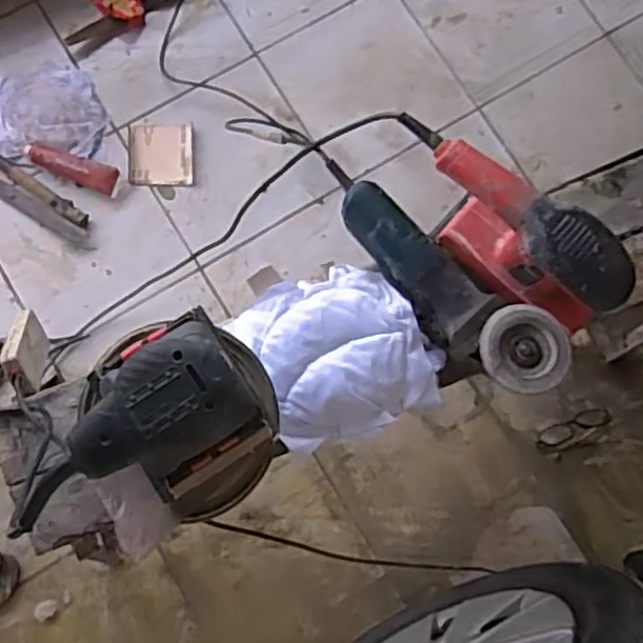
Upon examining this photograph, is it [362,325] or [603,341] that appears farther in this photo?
[603,341]

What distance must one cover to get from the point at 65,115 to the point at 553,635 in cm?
113.8

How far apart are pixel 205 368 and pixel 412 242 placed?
1.347ft

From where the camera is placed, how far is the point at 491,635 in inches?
40.41

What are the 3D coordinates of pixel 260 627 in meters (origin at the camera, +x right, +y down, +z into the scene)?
(-0.106, 0.505, 1.231)

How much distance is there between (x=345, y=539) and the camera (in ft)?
4.253

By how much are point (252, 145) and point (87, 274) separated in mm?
391

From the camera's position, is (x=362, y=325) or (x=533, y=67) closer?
(x=362, y=325)

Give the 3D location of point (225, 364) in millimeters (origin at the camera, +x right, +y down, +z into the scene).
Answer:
(-66, 29, 492)

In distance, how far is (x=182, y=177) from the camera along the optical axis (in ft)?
4.455

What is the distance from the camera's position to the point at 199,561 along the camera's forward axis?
4.041ft

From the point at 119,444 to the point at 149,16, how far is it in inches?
45.72

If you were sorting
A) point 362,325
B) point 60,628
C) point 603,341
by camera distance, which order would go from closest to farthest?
point 362,325 < point 60,628 < point 603,341

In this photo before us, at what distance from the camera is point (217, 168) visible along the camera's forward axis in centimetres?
137.7

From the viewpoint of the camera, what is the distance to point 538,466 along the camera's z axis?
4.567 feet

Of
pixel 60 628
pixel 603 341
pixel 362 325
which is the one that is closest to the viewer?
pixel 362 325

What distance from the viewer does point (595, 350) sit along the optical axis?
145.2cm

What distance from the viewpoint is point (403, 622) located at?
4.020ft

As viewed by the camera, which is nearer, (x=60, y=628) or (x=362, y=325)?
(x=362, y=325)

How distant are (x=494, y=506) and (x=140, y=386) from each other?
1.027 metres

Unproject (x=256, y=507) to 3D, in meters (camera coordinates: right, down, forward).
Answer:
(-0.118, 0.321, 1.278)

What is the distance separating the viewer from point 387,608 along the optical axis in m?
1.254

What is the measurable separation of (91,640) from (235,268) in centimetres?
67.8
